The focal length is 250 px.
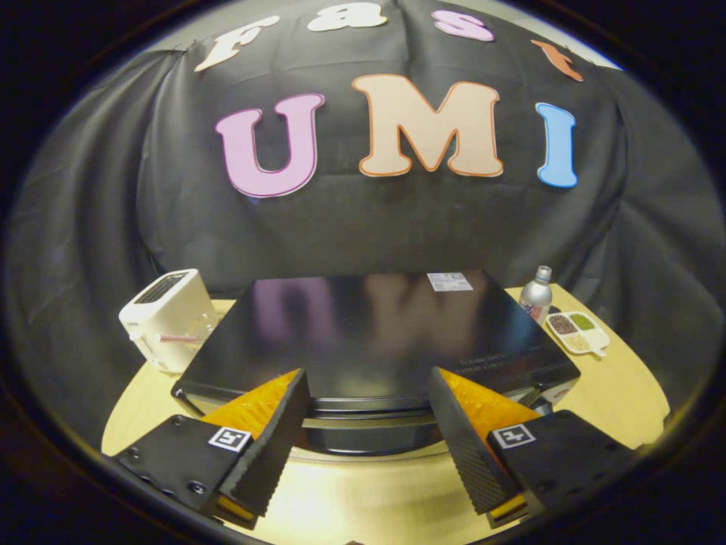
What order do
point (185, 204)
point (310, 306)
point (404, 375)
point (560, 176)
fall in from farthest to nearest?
point (185, 204) > point (560, 176) > point (310, 306) > point (404, 375)

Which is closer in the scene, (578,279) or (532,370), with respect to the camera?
(532,370)

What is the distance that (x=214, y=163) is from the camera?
0.510m

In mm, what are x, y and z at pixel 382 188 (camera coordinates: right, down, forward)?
(43, -222, 543)

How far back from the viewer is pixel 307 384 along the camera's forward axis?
0.455 feet

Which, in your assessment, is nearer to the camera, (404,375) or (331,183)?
(404,375)

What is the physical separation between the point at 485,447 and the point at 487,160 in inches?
24.88

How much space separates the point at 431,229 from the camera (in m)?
0.588

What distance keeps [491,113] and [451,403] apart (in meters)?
0.671

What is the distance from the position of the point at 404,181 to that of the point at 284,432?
0.567 meters

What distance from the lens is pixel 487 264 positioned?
62.8 cm

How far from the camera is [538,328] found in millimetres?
184

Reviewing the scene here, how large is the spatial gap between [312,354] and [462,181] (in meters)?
0.547

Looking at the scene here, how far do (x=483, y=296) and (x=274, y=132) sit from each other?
1.939ft

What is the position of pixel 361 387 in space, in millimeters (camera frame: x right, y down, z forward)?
(-2, 87, 147)

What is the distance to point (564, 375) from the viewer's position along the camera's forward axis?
12.6cm

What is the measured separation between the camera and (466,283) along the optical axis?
0.273 metres

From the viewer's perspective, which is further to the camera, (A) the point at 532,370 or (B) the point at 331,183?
(B) the point at 331,183

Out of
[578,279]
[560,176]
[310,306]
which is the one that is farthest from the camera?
[578,279]

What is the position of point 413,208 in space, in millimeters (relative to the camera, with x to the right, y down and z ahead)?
(118, -175, 563)

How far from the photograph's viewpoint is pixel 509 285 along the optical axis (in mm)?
659

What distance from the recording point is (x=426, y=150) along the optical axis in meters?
0.490

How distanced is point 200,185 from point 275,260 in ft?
1.113
